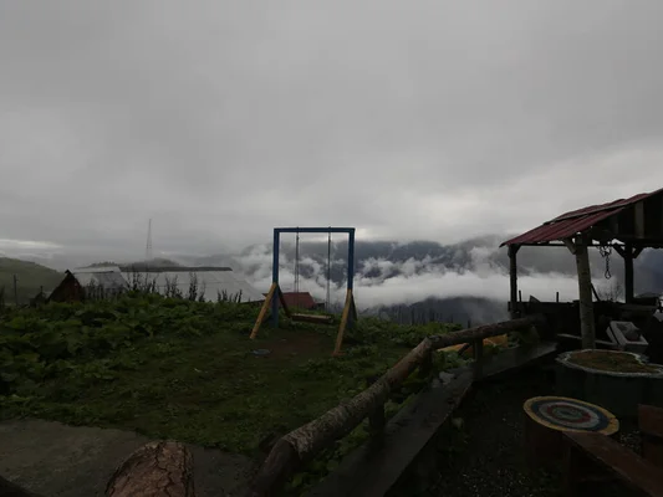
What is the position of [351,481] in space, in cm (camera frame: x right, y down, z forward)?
(17, 191, 312)

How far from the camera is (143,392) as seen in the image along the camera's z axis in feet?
19.1

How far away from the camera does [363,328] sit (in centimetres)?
1001

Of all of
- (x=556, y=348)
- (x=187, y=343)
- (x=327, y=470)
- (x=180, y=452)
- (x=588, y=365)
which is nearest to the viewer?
(x=180, y=452)

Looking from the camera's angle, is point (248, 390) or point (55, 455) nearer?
point (55, 455)

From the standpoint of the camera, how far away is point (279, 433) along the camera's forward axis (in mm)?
4335

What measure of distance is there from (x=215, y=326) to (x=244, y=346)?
1804 millimetres

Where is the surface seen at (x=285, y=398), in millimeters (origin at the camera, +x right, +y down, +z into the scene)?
(-669, 2207, 5647)

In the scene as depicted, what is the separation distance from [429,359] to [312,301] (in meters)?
35.1

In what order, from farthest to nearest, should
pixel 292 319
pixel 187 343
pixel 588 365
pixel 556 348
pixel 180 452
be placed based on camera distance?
pixel 292 319 → pixel 187 343 → pixel 556 348 → pixel 588 365 → pixel 180 452

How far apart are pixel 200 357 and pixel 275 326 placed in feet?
9.61

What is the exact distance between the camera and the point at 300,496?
10.1 feet

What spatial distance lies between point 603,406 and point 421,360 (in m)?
2.57

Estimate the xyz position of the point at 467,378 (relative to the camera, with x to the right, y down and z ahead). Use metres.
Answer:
(2.05, 1.97, 5.71)

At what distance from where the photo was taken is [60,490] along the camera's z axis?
3.46 meters

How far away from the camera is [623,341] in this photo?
7059 millimetres

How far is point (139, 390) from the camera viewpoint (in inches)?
231

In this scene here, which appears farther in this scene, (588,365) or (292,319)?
(292,319)

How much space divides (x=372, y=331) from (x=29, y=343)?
7.12 meters

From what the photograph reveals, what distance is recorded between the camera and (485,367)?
20.4 ft

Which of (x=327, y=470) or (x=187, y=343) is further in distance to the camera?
(x=187, y=343)

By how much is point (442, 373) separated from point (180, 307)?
7669mm

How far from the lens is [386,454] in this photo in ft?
11.6
